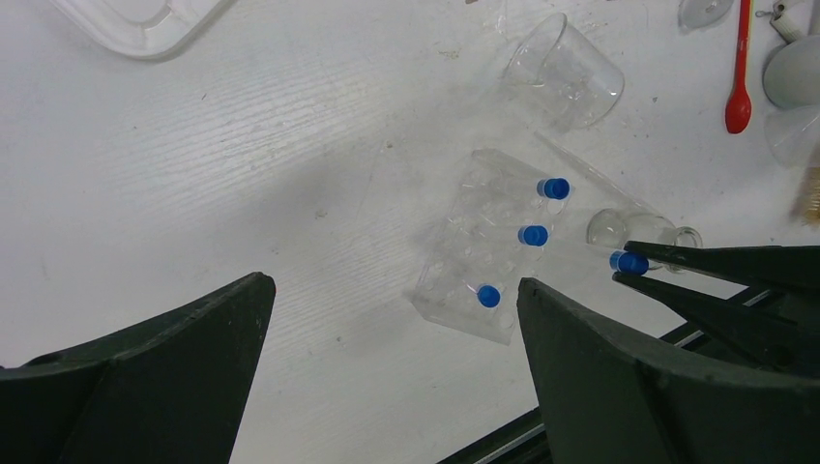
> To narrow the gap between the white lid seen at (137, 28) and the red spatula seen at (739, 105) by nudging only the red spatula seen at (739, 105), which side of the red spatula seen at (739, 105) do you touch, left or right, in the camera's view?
right
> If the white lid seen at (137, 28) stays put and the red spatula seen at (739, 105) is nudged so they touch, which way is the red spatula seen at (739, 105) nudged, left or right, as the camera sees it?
left
